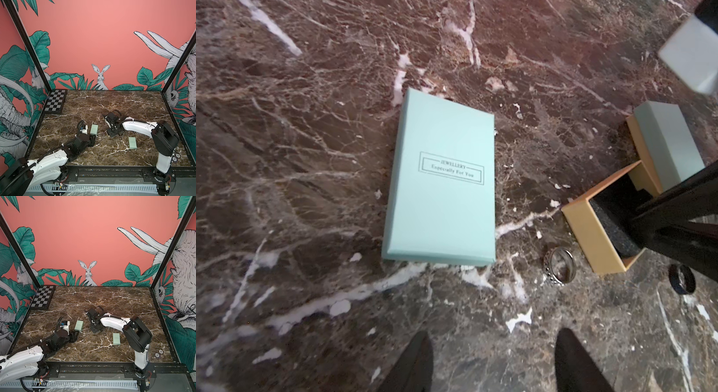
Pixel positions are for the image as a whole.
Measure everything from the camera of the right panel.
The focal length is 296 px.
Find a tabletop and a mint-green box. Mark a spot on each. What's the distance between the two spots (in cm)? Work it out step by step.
Tabletop: pixel (260, 104), depth ≈ 14.4 cm
Mint-green box: pixel (442, 177), depth ≈ 14.5 cm
Difference across the image ≈ 9.5 cm
Depth difference = 14.5 - 14.4 = 0.1 cm
Total distance = √(difference across the image² + depth difference²) = √(9.5² + 0.1²) = 9.5 cm
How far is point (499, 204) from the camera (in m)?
0.19
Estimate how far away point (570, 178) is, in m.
0.23
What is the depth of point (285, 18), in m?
0.17
